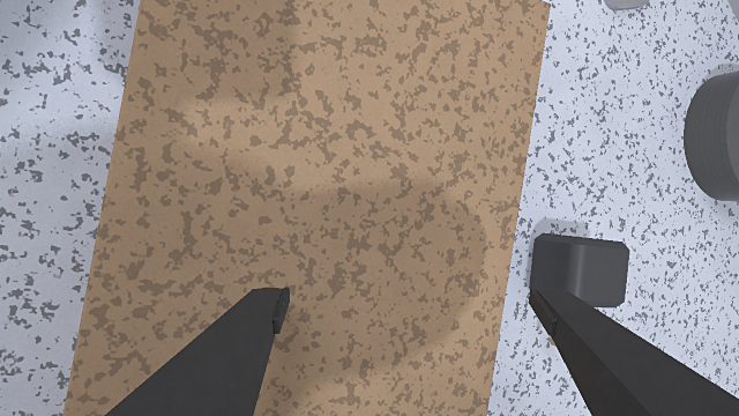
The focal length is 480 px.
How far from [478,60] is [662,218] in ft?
0.43

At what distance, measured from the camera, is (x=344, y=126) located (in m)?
0.14

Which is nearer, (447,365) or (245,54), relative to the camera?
(245,54)

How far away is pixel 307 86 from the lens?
0.442 feet

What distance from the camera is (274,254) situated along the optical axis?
0.435ft

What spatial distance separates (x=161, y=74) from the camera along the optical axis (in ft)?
0.40

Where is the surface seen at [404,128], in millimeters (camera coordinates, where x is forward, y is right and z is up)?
(146, 11, 24)

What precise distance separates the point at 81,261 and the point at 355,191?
80 mm

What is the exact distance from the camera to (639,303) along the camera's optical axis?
218 mm

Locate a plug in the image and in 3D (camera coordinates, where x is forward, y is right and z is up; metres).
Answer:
[581,268], at (0.171, 0.075, -0.022)

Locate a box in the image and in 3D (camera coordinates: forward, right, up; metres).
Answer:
(316, 198), at (0.137, -0.015, 0.003)

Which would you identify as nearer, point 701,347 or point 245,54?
point 245,54

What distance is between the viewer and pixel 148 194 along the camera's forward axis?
0.395ft

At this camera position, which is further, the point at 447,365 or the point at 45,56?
the point at 447,365

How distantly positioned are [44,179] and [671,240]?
9.80 inches

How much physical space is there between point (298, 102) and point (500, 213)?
0.248ft

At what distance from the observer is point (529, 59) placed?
6.42 inches

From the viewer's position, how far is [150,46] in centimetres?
12.0

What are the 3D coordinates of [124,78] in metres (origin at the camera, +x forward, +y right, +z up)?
(0.138, -0.070, 0.037)
